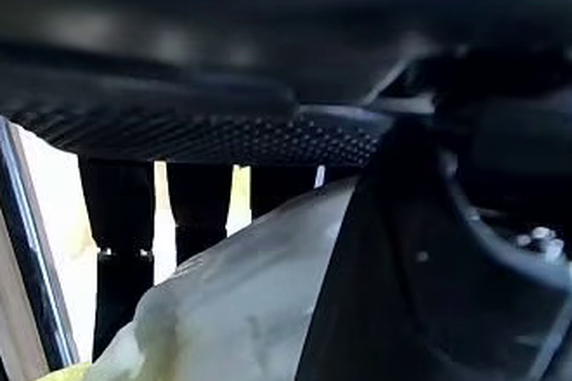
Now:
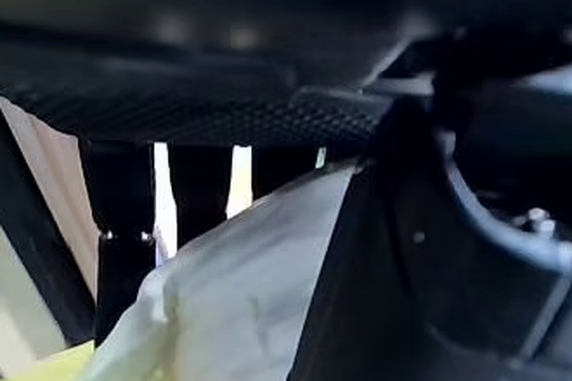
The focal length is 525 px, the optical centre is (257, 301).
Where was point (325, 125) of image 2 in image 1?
on the gripper
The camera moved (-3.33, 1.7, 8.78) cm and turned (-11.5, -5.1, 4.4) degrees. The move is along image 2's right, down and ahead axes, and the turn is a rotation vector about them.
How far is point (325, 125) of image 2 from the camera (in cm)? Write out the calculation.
Match in image 1: it moves with the camera, so can't triangulate
Depth ≈ 7.8 cm
